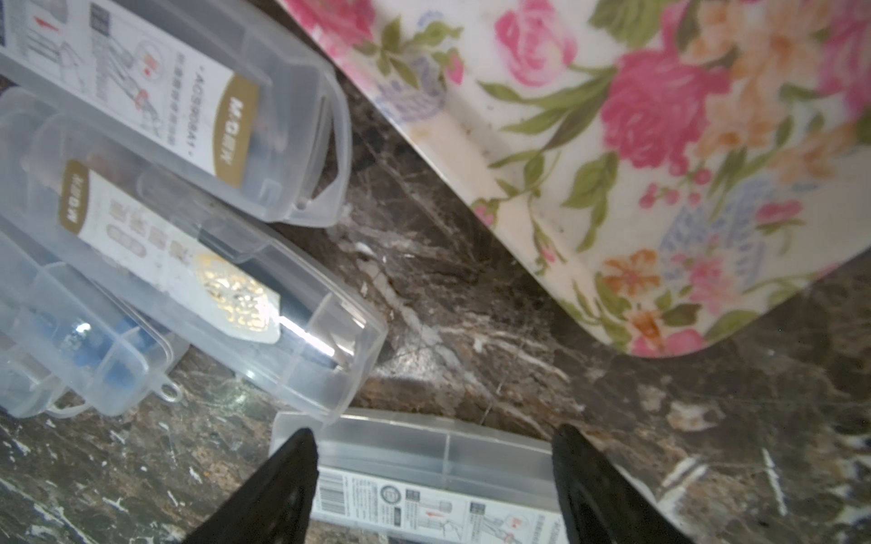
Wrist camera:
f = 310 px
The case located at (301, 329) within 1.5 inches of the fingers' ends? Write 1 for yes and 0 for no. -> 0
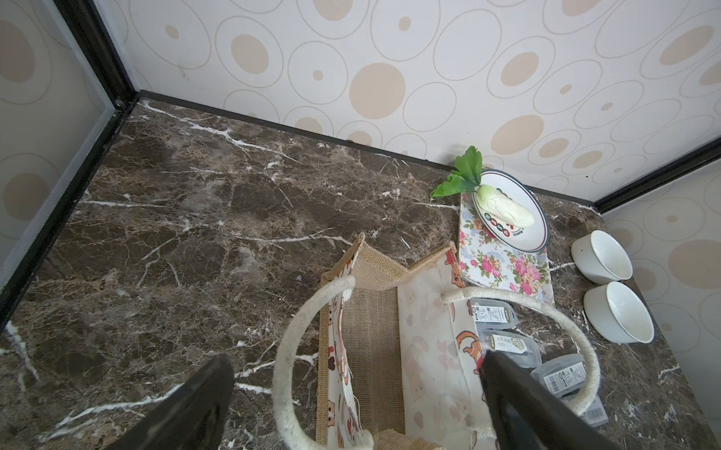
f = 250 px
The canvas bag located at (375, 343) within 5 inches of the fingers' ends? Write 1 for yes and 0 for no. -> 0
